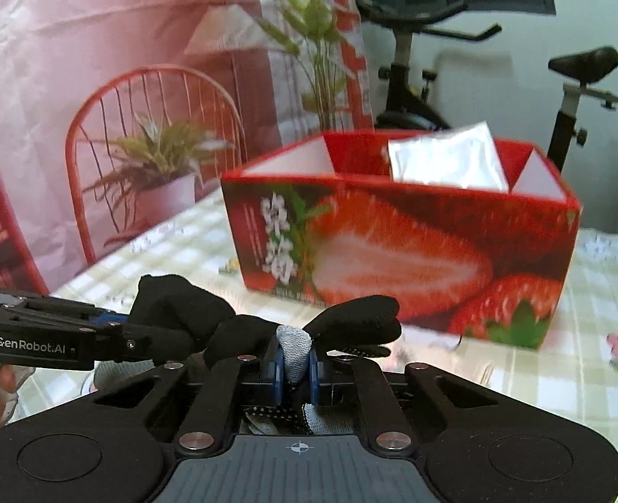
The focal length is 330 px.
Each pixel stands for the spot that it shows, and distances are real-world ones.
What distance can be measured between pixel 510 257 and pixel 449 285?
0.054m

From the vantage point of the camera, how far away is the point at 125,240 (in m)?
0.620

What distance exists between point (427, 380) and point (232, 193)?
0.267 metres

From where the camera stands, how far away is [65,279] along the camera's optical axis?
0.534 meters

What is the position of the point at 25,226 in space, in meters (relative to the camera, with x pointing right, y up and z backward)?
(-0.520, 0.053, -0.455)

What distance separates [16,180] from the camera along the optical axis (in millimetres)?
421

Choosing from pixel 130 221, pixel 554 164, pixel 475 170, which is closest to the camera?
pixel 475 170

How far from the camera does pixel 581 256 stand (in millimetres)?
332

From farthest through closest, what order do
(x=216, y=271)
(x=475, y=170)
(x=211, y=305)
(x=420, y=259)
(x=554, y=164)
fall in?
(x=554, y=164)
(x=216, y=271)
(x=475, y=170)
(x=420, y=259)
(x=211, y=305)

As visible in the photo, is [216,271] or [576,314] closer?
[576,314]

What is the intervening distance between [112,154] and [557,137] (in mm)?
1117

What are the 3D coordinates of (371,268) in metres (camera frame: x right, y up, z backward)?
(0.051, -0.014, -0.272)

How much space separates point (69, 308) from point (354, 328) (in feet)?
0.628

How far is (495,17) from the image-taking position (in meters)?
0.881

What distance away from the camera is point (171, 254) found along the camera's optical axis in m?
0.472

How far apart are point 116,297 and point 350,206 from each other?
325 mm

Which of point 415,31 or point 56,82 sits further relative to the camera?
point 415,31

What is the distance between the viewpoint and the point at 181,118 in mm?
636

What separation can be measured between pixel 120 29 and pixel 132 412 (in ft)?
2.322

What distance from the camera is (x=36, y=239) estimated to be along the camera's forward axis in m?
0.476

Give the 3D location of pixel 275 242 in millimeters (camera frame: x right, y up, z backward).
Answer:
(-31, 8, -310)

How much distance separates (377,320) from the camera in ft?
0.451

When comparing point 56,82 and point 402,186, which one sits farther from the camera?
point 56,82
